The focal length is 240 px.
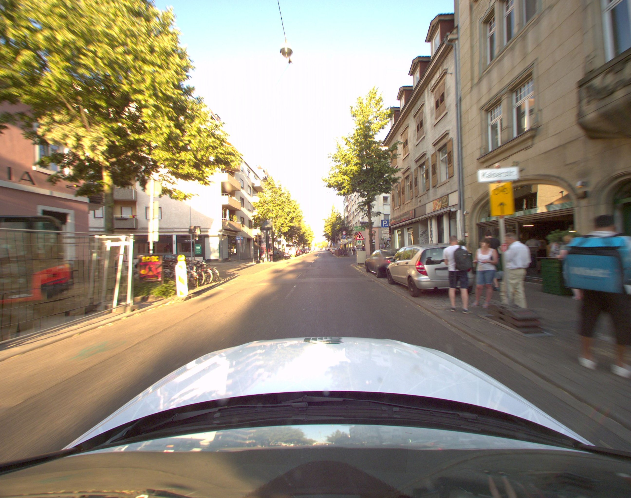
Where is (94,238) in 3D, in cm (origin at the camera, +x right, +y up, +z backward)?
(-629, 26, -660)

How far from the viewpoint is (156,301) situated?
7.51m

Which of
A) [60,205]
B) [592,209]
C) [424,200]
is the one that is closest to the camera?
[592,209]

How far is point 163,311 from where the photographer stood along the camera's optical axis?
6.99 metres

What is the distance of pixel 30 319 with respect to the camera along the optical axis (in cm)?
482

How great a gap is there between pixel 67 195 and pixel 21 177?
67.4 inches

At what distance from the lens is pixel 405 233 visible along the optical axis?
803 inches

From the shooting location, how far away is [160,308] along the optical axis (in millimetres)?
7238

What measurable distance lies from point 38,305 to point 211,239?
2349 cm

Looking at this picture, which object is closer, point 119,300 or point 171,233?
point 119,300

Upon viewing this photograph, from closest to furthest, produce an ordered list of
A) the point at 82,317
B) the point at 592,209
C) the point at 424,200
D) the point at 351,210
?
1. the point at 82,317
2. the point at 592,209
3. the point at 424,200
4. the point at 351,210

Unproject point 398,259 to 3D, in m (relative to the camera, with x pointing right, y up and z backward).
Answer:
(2.87, -0.44, -8.59)

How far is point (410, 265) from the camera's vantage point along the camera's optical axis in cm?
719

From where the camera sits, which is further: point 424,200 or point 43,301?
point 424,200

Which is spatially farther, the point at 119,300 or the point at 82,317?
the point at 119,300

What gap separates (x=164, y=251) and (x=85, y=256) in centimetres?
2989

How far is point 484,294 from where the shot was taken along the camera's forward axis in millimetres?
6843

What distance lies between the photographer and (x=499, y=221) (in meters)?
9.94

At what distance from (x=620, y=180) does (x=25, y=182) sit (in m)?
20.1

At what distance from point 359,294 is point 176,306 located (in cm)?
585

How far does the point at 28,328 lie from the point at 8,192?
8.53m

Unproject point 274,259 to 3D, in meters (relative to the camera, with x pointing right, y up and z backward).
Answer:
(-6.47, -1.64, -33.46)

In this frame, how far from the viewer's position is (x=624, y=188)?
20.2 ft
